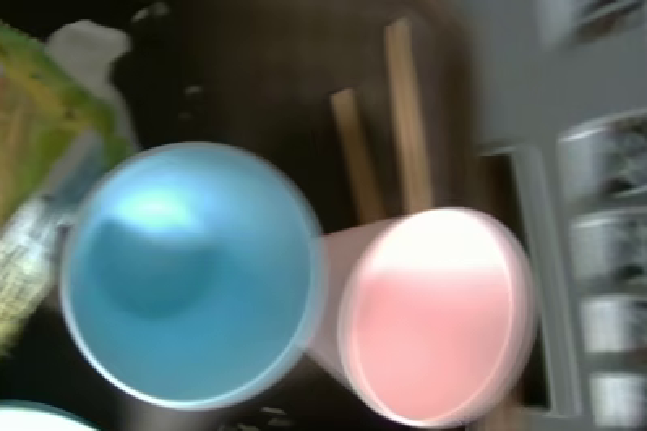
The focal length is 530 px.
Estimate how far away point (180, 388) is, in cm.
15.7
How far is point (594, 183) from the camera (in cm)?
23.5
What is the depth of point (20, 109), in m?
0.16
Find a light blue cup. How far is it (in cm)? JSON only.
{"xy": [193, 277], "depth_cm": 21.9}
